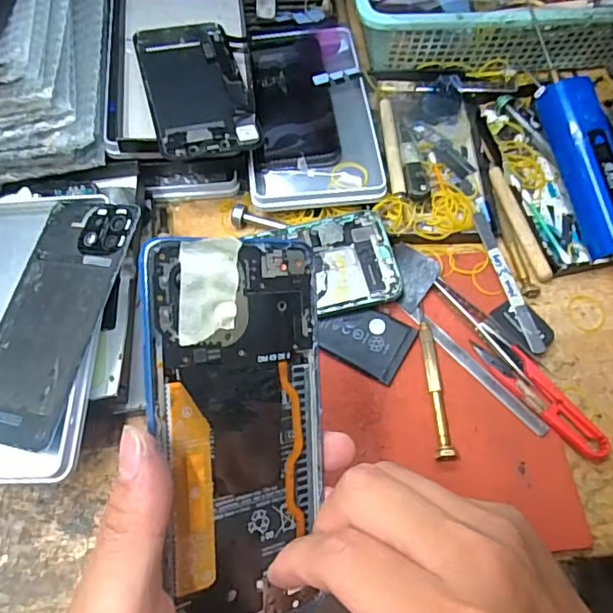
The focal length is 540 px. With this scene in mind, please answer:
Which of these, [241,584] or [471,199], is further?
[471,199]

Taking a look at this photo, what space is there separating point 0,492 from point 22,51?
263 millimetres

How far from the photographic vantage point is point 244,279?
0.213 metres

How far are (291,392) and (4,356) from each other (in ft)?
0.662

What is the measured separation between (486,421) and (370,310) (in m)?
0.103

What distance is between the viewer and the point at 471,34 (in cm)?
43.6

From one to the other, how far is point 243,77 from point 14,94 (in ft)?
0.530

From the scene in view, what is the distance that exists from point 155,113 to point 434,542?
326 millimetres

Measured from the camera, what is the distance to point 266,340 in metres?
0.220

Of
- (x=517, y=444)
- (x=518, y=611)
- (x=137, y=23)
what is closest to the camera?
(x=518, y=611)

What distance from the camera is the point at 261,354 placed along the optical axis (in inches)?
8.62

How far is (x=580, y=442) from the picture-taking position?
33.2cm

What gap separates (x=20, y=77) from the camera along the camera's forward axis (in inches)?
12.57

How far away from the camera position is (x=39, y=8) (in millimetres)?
340

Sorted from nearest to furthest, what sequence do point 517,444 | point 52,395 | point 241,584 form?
point 241,584
point 52,395
point 517,444

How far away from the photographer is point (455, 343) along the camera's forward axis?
365 millimetres

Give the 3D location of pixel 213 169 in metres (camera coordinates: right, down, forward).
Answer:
(-0.072, -0.106, 0.417)

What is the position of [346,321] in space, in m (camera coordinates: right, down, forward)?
(0.027, 0.010, 0.370)

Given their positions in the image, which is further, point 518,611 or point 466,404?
point 466,404

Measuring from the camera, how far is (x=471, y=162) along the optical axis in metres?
0.438

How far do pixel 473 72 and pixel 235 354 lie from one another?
379mm

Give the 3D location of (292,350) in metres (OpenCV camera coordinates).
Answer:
(-0.006, 0.018, 0.227)
